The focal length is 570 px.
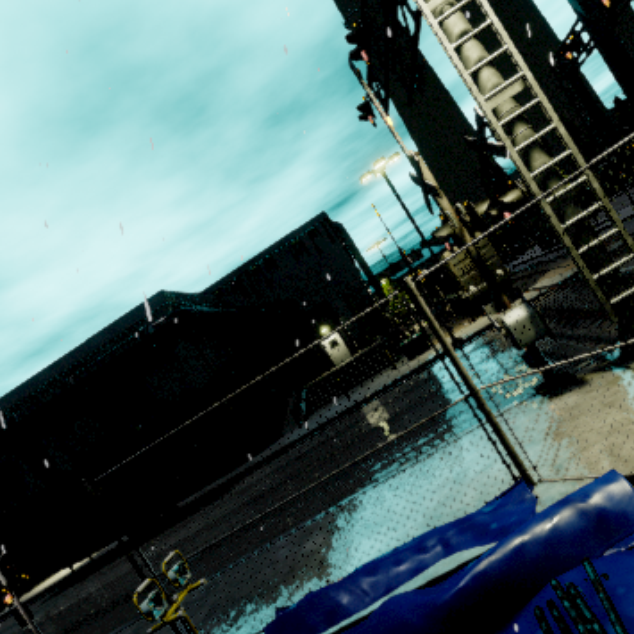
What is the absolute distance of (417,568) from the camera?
6.63 meters

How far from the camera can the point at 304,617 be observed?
6820mm

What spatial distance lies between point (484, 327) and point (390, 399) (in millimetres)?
5954

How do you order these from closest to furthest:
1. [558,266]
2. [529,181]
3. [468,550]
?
[468,550]
[529,181]
[558,266]

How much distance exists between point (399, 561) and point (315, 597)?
1.16 meters

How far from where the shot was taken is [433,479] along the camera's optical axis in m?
9.65

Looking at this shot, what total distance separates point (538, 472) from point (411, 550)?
2.03m

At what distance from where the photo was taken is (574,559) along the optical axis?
5.02 metres

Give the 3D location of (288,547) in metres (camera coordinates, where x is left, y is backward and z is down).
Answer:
(0.55, -10.76, 4.52)

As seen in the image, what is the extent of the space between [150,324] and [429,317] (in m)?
26.7

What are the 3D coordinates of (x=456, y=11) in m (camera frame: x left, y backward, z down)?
(-2.19, -9.44, -4.73)

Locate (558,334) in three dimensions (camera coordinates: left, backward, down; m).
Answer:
(-6.94, -16.44, 0.59)

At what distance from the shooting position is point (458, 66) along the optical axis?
369 inches

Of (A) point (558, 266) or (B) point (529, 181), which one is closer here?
(B) point (529, 181)

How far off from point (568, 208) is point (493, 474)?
177 inches

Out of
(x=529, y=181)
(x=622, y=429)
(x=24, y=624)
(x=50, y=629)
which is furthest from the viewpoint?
(x=50, y=629)

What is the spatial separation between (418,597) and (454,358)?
9.86 ft

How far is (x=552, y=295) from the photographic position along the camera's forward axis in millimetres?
24166

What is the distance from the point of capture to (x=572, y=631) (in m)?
4.22

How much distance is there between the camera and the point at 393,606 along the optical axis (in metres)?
5.29

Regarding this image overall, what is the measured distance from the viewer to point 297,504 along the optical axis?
49.7 feet

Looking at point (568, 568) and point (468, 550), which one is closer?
point (568, 568)

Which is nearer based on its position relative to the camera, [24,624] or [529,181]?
[529,181]
